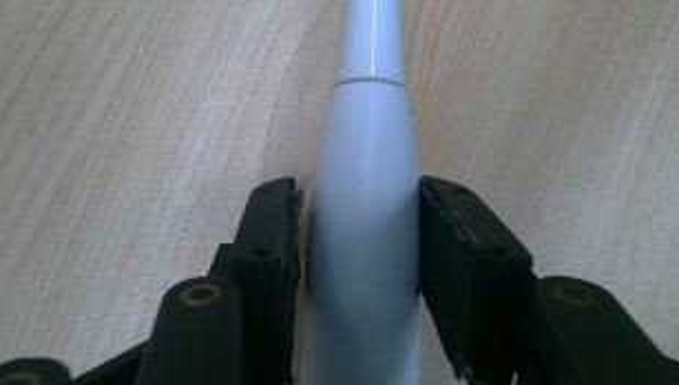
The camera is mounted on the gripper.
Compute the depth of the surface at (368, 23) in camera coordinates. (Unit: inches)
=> about 3.6 inches
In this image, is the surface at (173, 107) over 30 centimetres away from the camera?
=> no
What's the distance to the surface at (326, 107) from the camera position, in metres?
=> about 0.117 metres
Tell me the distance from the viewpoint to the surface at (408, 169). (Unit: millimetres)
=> about 91 millimetres
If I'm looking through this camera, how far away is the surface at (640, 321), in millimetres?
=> about 124 millimetres
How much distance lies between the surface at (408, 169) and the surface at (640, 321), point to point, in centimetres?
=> about 7.9 centimetres
